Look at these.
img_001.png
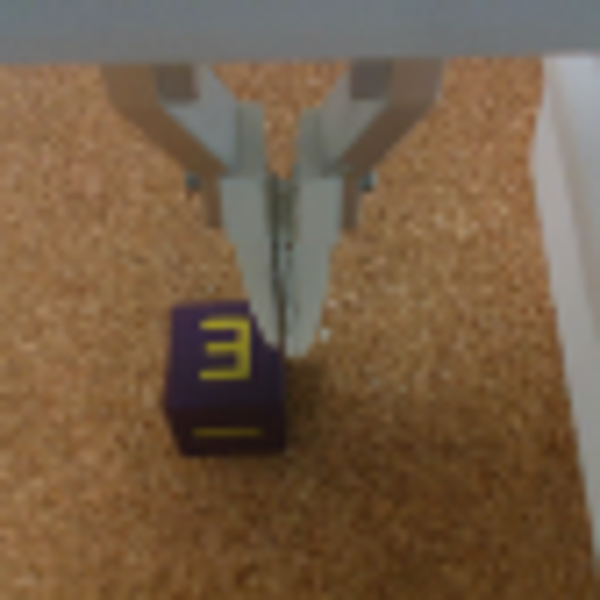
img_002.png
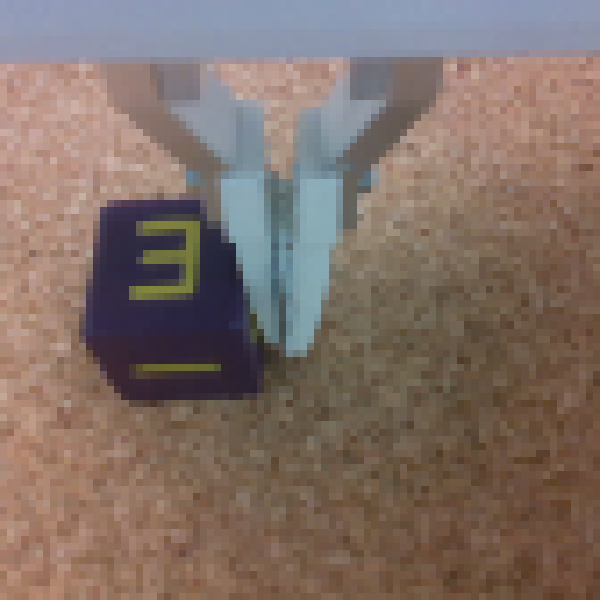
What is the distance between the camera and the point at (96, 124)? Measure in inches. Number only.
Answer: 9.2
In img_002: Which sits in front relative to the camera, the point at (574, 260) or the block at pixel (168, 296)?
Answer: point at (574, 260)
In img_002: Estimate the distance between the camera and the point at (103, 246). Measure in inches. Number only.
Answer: 9.6
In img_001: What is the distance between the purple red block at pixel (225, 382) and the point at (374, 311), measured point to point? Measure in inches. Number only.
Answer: 2.9
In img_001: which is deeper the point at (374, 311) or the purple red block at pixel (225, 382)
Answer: point at (374, 311)
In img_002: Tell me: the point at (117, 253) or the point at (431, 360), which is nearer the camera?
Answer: point at (431, 360)
